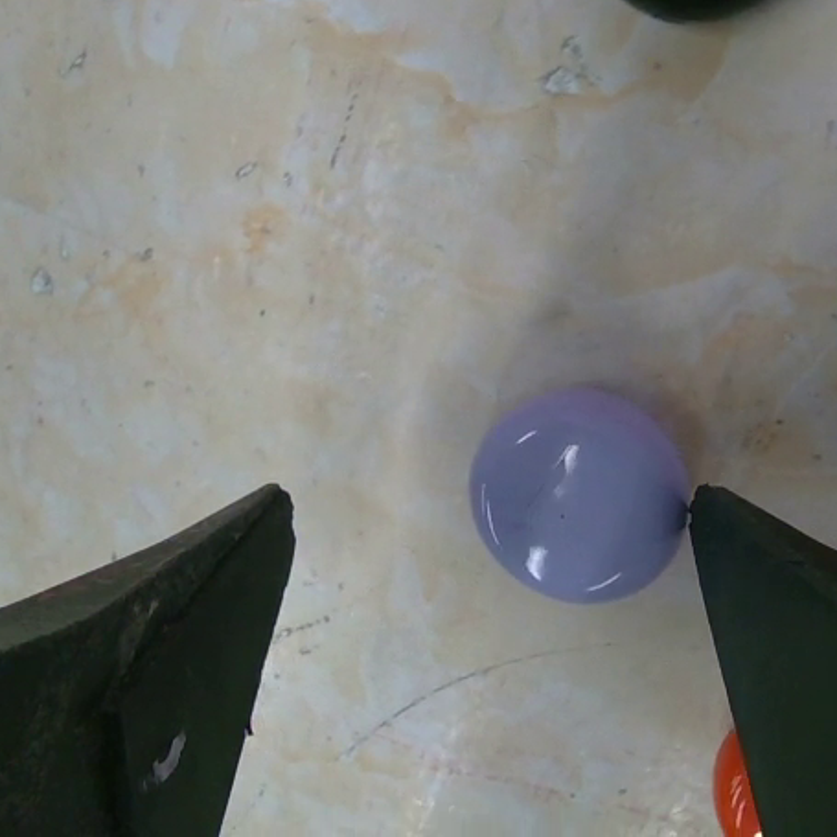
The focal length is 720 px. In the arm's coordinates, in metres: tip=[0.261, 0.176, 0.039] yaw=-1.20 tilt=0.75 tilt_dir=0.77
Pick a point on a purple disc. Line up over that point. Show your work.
Purple disc: at (578, 479)
Where the gripper would land: (516, 482)
Error right in the picture ≈ 0.014 m
Error up in the picture ≈ 0.002 m
Picture right, in the arm's axes = (cos(yaw), sin(yaw)) = (cos(-1.20), sin(-1.20)) = (0.362, -0.932)
Picture up, in the arm's axes = (-sin(yaw), cos(yaw)) = (0.932, 0.362)
Move = error right × picture right + error up × picture up = 0.014 × (0.362, -0.932) + 0.002 × (0.932, 0.362) = (0.007, -0.012) m
Target = tip + move = (0.261, 0.176) + (0.007, -0.012) = (0.268, 0.164) m
Length of the move = √(0.007² + (-0.012)²) = 0.014 m
Lined up already (within 0.02 m)? 0.014 < 0.02, so yes
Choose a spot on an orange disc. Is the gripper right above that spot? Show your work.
Orange disc: at (733, 791)
Where the gripper would land: (516, 482)
Error right in the picture ≈ 0.051 m
Error up in the picture ≈ -0.066 m
Picture right, in the arm's axes = (cos(yaw), sin(yaw)) = (cos(-1.20), sin(-1.20)) = (0.362, -0.932)
Picture up, in the arm's axes = (-sin(yaw), cos(yaw)) = (0.932, 0.362)
Move = error right × picture right + error up × picture up = 0.051 × (0.362, -0.932) + (-0.066) × (0.932, 0.362) = (-0.043, -0.071) m
Target = tip + move = (0.261, 0.176) + (-0.043, -0.071) = (0.218, 0.105) m
Length of the move = √((-0.043)² + (-0.071)²) = 0.083 m
Lined up (within 0.02 m)? 0.083 ≥ 0.02, so no
